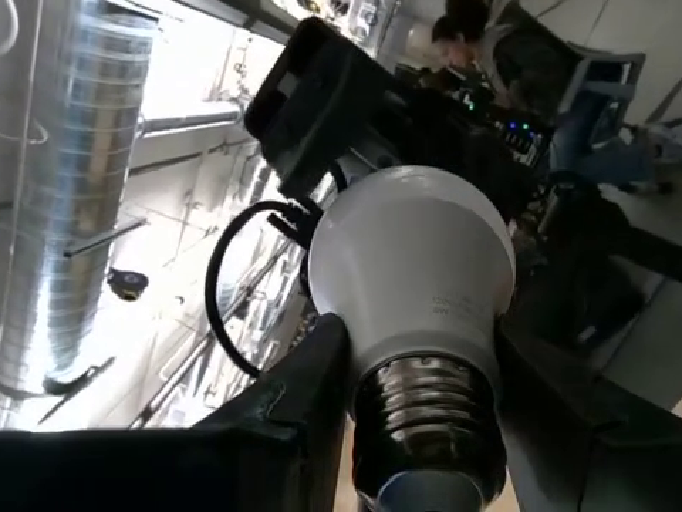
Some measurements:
Prompt: How far from the camera would you say the globe at pixel (415, 256) is (metres)?
Response: 0.10 metres

Prompt: Depth reading at the spot at (547, 84) (metres)?
Response: 2.04 metres

Prompt: Compute the depth difference, the spot at (263, 273) minus the spot at (569, 450). Give it in metres.
Response: 5.57 metres

Prompt: What is the distance between the spot at (569, 450) and the globe at pixel (415, 256), measured point to point (metres)?
Response: 0.05 metres

Prompt: distance from camera to the spot at (264, 22) (metres)?
Response: 2.87 metres

